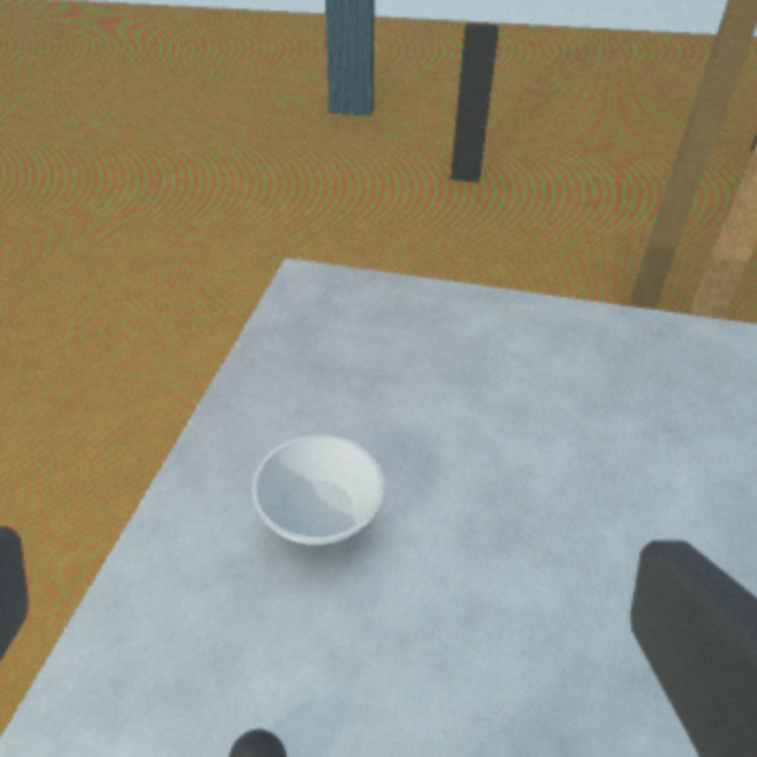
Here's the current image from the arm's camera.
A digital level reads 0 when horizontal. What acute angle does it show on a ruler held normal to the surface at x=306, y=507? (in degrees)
90 deg
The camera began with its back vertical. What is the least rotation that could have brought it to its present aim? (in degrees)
44 deg
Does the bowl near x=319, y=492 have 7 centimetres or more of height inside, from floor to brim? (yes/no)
No
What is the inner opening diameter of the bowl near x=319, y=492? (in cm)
11 centimetres
